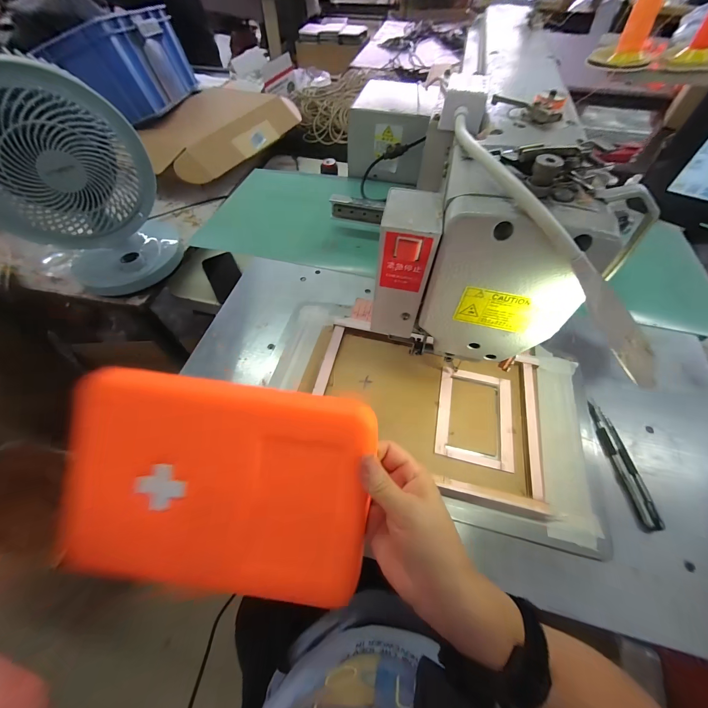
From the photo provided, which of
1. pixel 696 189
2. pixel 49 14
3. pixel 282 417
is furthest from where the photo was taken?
pixel 49 14

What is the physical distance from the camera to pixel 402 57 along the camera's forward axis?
1.157m

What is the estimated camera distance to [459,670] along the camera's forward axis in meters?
0.228

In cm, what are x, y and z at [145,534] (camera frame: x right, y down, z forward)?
(-17.5, 15.2, 25.0)

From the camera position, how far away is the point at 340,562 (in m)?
0.249

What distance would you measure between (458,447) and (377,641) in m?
0.217

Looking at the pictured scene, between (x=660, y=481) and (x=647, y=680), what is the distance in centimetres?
74.7

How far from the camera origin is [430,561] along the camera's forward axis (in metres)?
0.214

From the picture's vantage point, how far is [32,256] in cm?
60.0

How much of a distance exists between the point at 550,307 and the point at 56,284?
811 mm

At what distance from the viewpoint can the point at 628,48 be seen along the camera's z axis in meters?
0.597

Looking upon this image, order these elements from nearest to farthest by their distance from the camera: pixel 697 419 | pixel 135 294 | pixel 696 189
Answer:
pixel 696 189
pixel 697 419
pixel 135 294

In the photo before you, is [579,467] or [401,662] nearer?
[401,662]

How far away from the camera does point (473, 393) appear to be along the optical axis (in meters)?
0.405

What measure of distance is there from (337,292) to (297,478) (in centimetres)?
32.9

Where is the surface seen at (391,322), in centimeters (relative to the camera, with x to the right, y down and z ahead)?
(3.7, -3.2, 29.3)

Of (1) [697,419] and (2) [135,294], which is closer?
(1) [697,419]

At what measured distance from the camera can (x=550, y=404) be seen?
39.4 centimetres

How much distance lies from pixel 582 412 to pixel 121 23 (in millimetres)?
1157

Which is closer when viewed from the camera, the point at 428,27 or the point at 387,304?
the point at 387,304

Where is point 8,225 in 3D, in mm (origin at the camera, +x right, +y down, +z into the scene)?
(-492, -183, 424)

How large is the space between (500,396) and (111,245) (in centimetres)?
70.6

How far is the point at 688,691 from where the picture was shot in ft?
2.220
